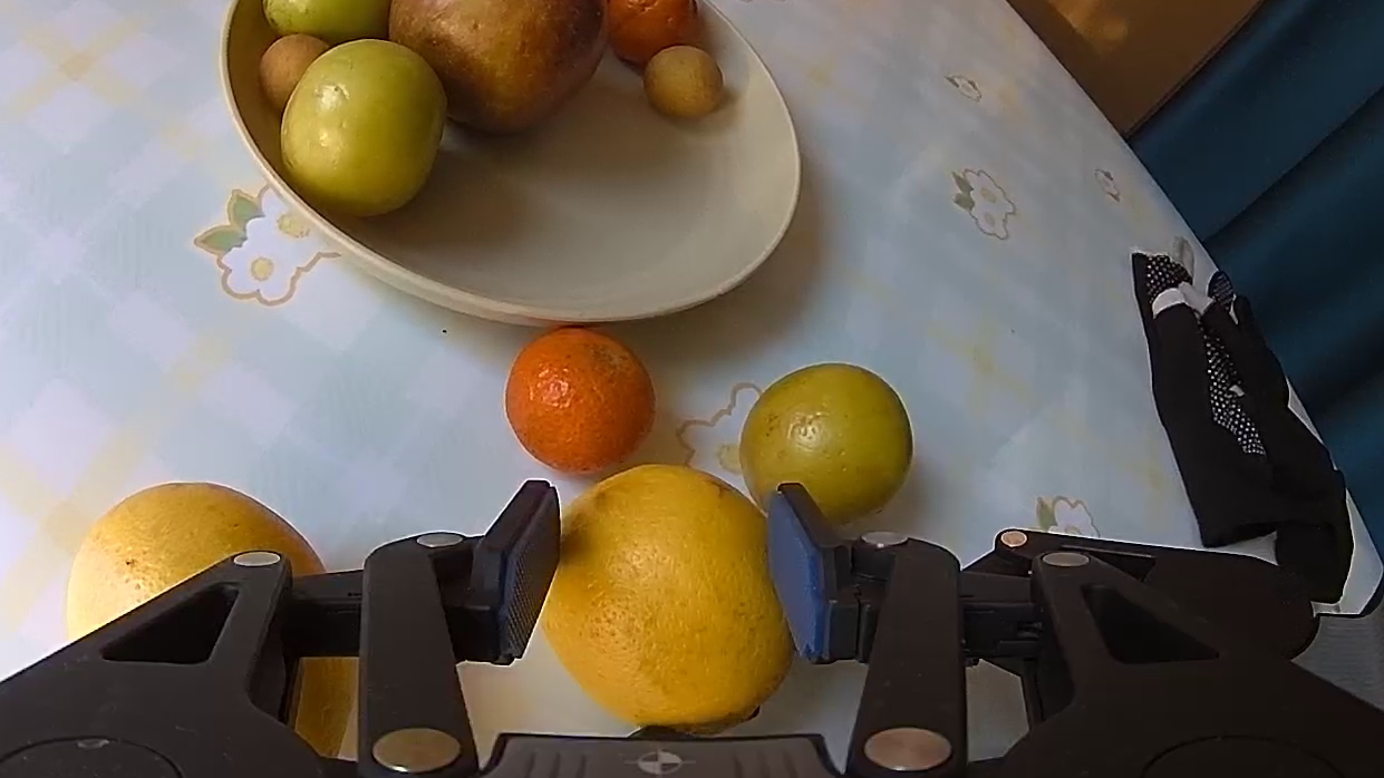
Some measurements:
Of the green fruit seen at (365, 114) and the large lemon seen at (663, 616), the camera is farther from the green fruit.
The width of the small yellow fruit seen at (680, 78) is 2.9 centimeters.
From the lens, the plate seen at (607, 214) is about 26.7 centimeters away.
